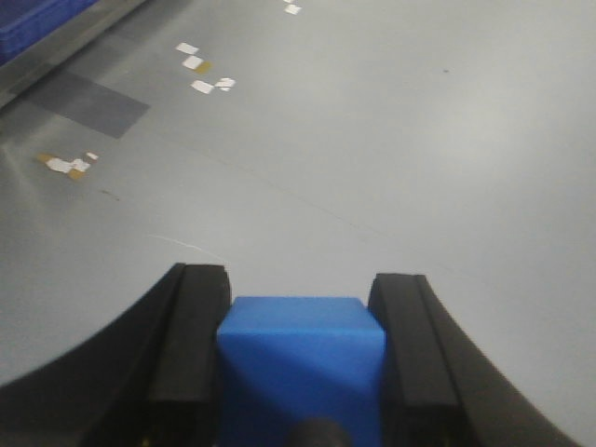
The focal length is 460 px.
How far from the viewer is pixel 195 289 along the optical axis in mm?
100

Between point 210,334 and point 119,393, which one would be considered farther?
point 210,334

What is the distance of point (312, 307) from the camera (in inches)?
4.27

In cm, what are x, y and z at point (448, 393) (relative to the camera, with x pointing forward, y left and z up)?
(7.3, -2.5, -3.0)

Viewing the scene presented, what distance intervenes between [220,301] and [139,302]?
0.054ft

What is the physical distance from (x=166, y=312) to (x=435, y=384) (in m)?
0.05

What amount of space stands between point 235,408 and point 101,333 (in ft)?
0.10

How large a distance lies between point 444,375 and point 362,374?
0.02 meters

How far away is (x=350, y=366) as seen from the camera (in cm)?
9.1

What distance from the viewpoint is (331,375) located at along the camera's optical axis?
9.2 centimetres

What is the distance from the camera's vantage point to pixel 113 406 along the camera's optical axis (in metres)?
0.06

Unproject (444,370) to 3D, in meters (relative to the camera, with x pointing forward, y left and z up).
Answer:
(0.079, -0.027, -0.028)

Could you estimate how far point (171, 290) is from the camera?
98 millimetres

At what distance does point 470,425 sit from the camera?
6.5cm

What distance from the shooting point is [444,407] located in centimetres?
7.0

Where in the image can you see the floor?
(418, 140)
